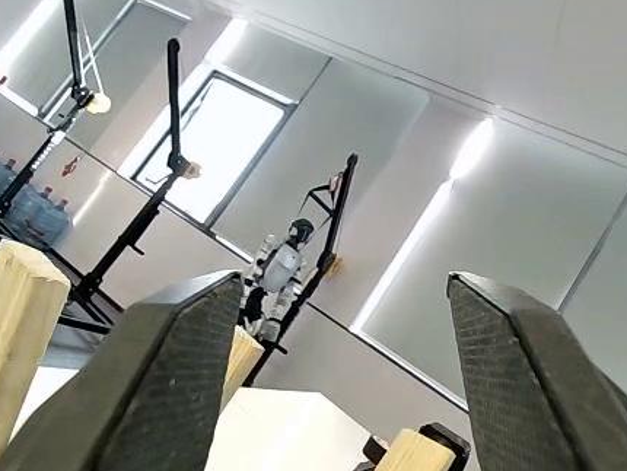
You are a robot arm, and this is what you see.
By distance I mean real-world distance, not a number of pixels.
Kindly provide the distance between the spot at pixel (455, 285) and the spot at pixel (465, 282).
Answer: 0.7 centimetres
depth from camera for the spot at pixel (455, 285)
(A) 9.5 centimetres
(B) 14.9 centimetres
Answer: (A)
Please tell me the depth of the spot at pixel (535, 28) as seen from the camera.
(A) 205.4 centimetres
(B) 126.4 centimetres
Answer: (A)
The spot at pixel (465, 282) or the spot at pixel (10, 454), farther from camera?
(A) the spot at pixel (10, 454)
(B) the spot at pixel (465, 282)
Answer: (B)
Is the spot at pixel (15, 404) less than 6.8 centimetres from the camera?
(A) Yes
(B) No
Answer: (B)
